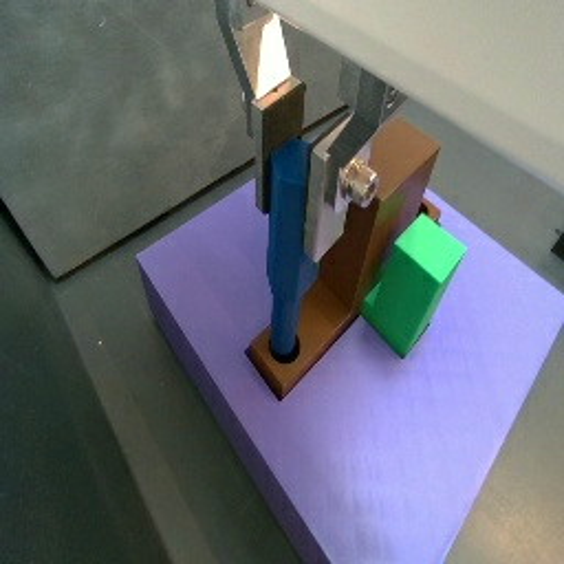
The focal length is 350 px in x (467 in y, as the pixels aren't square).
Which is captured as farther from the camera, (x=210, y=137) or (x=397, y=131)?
(x=210, y=137)

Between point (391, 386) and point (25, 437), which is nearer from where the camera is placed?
point (25, 437)

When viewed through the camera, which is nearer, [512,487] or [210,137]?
[512,487]

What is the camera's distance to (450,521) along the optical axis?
0.173 m

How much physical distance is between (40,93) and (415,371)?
0.334 m

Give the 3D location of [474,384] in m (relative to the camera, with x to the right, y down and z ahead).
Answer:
(0.124, 0.047, 0.213)

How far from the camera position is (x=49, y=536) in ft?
0.436

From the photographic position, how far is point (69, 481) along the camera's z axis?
0.164 m

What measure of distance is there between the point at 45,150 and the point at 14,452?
0.719 feet

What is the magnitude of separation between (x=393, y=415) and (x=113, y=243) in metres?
0.271

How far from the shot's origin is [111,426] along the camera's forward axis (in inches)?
9.51

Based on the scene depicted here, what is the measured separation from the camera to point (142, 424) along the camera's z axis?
244 millimetres

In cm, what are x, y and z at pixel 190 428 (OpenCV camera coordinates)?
(-6.0, 7.7, 24.5)

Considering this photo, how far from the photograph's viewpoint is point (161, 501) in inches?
8.66

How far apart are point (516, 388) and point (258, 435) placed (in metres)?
0.161

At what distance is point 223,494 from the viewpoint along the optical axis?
0.224 meters

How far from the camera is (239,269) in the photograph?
0.249 m

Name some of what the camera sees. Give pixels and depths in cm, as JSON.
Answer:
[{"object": "green block", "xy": [413, 287], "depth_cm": 19.4}, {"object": "brown board", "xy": [333, 309], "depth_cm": 22.2}, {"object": "purple slab", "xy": [265, 419], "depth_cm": 19.5}]
